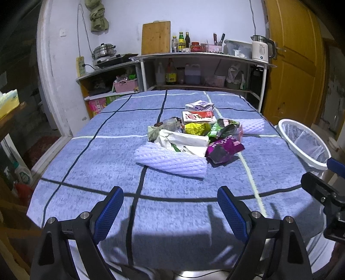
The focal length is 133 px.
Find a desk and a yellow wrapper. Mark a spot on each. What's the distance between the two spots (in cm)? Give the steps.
Desk: pixel (86, 164), depth ~ 22.6 cm
Yellow wrapper: pixel (196, 128), depth ~ 23.6 cm
Offset across the image ~ 22.5 cm
Depth offset = 23.6 - 22.6 = 1.0 cm
Straight-line distance = sqrt(offset across the image**2 + depth offset**2) = sqrt(22.5**2 + 1.0**2) = 22.5 cm
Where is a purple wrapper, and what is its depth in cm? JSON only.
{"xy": [224, 150], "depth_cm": 18.4}
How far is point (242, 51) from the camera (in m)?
0.818
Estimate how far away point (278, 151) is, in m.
0.221
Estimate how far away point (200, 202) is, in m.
0.157
